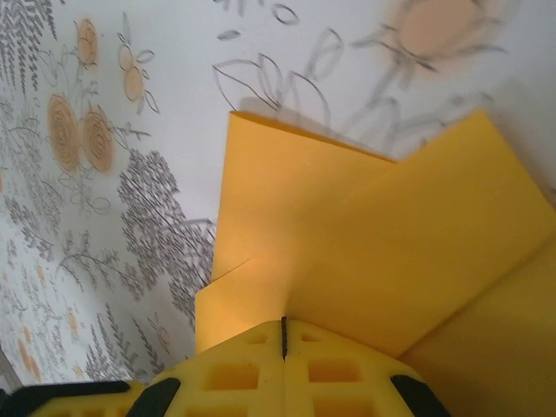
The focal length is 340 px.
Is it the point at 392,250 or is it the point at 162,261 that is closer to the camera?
the point at 392,250

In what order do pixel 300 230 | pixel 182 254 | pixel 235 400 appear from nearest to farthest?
1. pixel 235 400
2. pixel 300 230
3. pixel 182 254

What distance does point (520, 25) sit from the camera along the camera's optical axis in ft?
0.166

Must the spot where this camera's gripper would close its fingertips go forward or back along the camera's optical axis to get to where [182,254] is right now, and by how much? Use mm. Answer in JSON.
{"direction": "forward", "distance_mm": 30}

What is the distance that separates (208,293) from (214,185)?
0.115ft

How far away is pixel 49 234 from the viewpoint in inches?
8.83

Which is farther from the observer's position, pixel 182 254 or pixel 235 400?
pixel 182 254

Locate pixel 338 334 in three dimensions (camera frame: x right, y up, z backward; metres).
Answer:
(0.014, -0.031, -0.082)

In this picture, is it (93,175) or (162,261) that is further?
(93,175)

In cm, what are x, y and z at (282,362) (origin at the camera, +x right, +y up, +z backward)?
(0.0, -3.1, -6.7)

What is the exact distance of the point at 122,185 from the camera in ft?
0.468

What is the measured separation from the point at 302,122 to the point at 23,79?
20.6 centimetres

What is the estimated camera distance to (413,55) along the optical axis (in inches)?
2.39

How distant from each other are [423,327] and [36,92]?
225 mm

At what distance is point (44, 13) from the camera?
6.31 inches

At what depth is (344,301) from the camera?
76 mm

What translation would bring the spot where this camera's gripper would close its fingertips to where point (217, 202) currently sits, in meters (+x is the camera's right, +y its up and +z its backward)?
(-0.020, 0.037, -0.011)

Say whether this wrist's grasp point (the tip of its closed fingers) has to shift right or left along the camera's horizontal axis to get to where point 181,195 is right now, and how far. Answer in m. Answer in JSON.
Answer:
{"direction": "left", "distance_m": 0.035}

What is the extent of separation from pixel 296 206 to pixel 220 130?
0.036 m

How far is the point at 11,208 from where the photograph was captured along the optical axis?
0.278 metres

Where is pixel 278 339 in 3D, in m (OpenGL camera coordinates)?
(0.000, -0.030, -0.078)

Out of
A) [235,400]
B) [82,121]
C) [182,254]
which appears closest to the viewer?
[235,400]

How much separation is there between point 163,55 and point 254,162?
5.4cm

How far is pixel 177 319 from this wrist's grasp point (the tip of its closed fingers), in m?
0.060

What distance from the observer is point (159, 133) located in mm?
117

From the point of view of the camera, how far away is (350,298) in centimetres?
7.5
